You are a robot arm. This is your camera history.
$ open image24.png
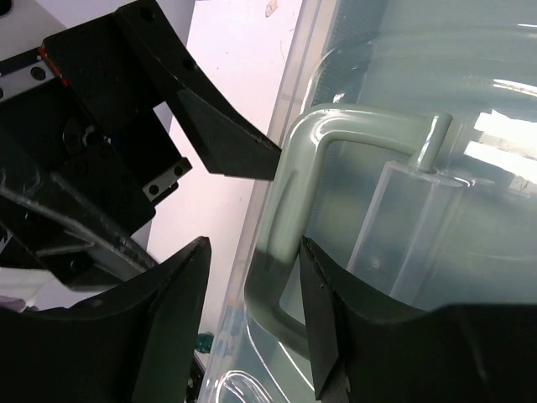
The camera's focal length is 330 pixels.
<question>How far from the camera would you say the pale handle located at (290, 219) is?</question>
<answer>142 millimeters.</answer>
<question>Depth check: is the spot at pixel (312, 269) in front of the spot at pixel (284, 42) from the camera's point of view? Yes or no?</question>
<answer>Yes.</answer>
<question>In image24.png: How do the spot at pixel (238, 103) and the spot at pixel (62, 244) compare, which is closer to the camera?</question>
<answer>The spot at pixel (62, 244).</answer>
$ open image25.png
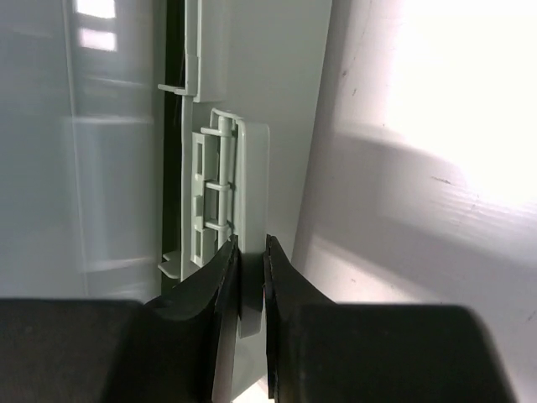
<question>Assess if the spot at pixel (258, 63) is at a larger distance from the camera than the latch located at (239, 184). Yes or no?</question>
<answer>Yes.</answer>
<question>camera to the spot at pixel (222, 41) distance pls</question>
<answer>154 millimeters.</answer>
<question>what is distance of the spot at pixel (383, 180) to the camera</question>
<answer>217 millimeters.</answer>
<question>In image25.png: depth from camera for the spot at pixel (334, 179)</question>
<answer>242 millimeters.</answer>
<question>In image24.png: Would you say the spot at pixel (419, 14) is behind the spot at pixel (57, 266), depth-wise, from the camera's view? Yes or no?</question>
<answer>Yes.</answer>
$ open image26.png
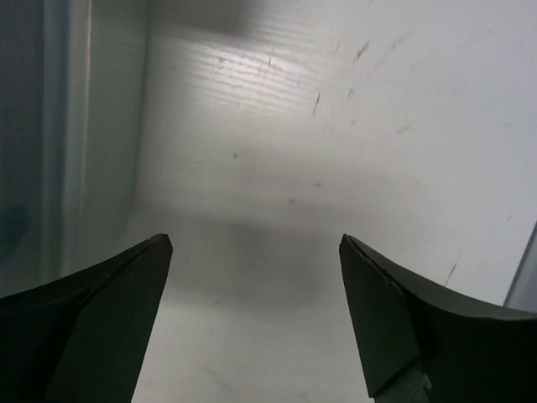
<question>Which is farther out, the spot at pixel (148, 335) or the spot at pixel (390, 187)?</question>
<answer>The spot at pixel (390, 187).</answer>
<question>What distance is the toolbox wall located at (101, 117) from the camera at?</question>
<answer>222 millimeters.</answer>
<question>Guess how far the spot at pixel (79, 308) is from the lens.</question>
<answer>80 millimeters.</answer>
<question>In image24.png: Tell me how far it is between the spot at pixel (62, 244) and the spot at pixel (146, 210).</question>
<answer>50 millimeters.</answer>
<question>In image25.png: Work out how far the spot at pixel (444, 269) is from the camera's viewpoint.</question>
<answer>203 millimeters.</answer>
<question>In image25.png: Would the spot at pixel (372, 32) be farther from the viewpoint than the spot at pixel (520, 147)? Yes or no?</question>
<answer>Yes.</answer>
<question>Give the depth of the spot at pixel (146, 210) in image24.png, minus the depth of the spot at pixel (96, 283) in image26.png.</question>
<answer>98 millimeters.</answer>
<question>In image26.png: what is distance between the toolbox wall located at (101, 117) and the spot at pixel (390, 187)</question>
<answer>214 millimeters.</answer>
